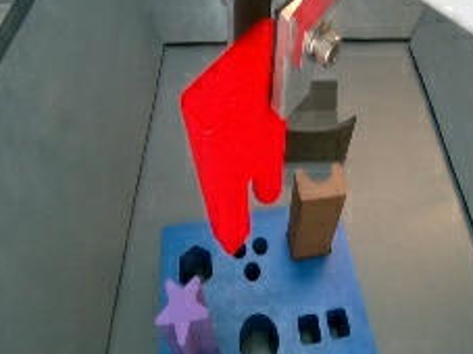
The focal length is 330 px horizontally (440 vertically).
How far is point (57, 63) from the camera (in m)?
0.458
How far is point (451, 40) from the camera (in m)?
0.586
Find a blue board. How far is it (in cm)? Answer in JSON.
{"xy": [305, 325], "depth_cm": 38.1}
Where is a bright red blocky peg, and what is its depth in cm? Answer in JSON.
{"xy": [236, 138], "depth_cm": 15.1}
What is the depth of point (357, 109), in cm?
57.5
